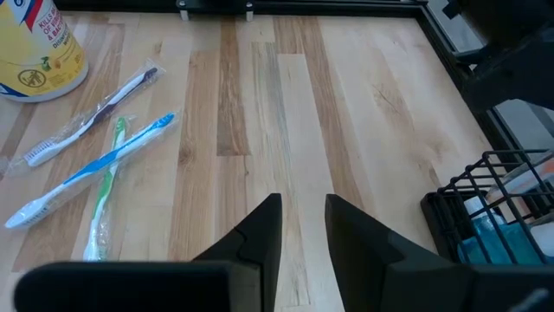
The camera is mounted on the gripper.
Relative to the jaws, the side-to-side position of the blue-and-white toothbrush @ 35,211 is 0.235 metres left.
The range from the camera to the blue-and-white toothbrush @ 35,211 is 0.259 metres.
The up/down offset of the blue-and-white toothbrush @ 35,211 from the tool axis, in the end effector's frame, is 0.082 metres down.
